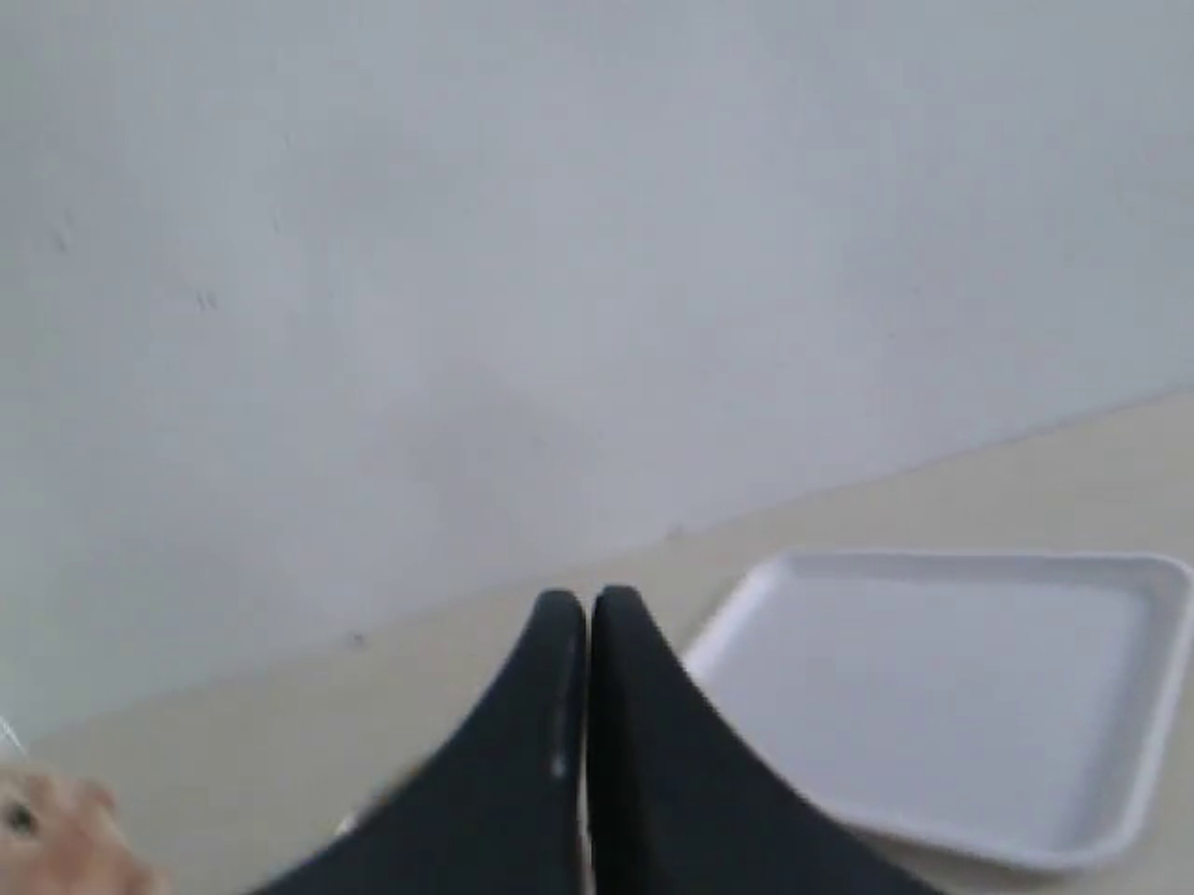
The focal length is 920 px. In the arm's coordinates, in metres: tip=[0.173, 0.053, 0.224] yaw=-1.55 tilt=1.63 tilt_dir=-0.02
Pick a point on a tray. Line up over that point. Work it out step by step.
Tray: at (954, 688)
Going straight down, the gripper lands: below the picture
Gap right in the picture ≈ 0.079 m
Gap up in the picture ≈ 0.292 m
Picture right, in the arm's axes = (cos(yaw), sin(yaw)) = (cos(-1.55), sin(-1.55)) = (0.021, -1.000)
Picture up, in the arm's axes = (-sin(yaw), cos(yaw)) = (1.000, 0.021)
Move = gap right × picture right + gap up × picture up = 0.079 × (0.021, -1.000) + 0.292 × (1.000, 0.021) = (0.294, -0.073) m
Target = tip + move = (0.173, 0.053) + (0.294, -0.073) = (0.467, -0.020) m
Length of the move = √(0.294² + (-0.073)²) = 0.303 m
Lined up already (within 0.02 m)? 0.303 ≥ 0.02, so no
